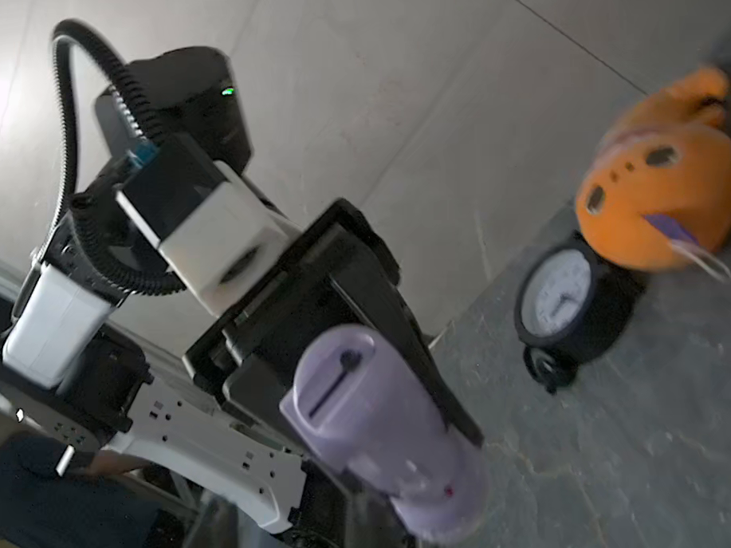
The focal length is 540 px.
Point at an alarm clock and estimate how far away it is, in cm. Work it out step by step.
Pixel: (575, 301)
Endpoints: (526, 277), (606, 348)
Span in pixels = √((606 - 526)² + (348 - 277)²) = 107 px
Actual span ≈ 9.8 cm
Depth = focal length × actual span / span in pixels = 540 × 9.8 / 107 = 49.5 cm
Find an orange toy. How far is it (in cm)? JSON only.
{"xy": [659, 195], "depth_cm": 38.6}
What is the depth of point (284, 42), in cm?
67.6
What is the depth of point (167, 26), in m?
0.69
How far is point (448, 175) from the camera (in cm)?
73.2
